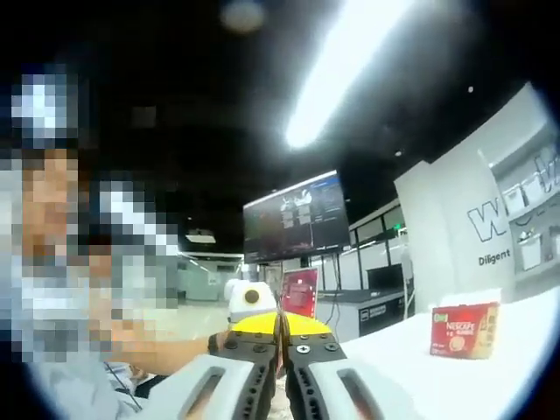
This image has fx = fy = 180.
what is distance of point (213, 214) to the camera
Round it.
12 ft
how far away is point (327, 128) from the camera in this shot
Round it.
6 ft
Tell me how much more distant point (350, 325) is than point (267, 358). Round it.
6 ft
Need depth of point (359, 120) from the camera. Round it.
5 ft
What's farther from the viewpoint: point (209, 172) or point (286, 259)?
Point (209, 172)
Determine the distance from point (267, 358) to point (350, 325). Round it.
8 ft
